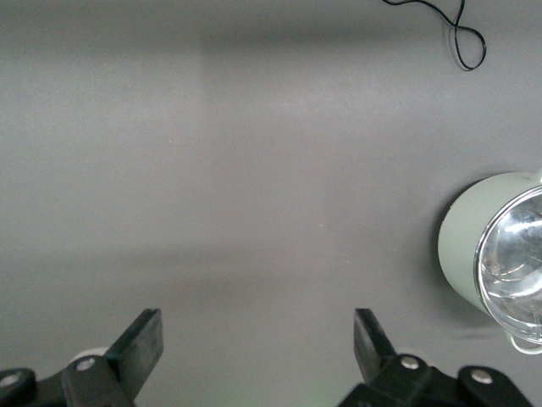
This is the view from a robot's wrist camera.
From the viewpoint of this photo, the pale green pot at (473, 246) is 0.483 m away.
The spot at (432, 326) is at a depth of 0.625 m.
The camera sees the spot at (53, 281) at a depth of 0.620 m.
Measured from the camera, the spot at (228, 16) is 0.543 m away.
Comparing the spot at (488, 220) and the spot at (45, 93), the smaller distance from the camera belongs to the spot at (488, 220).
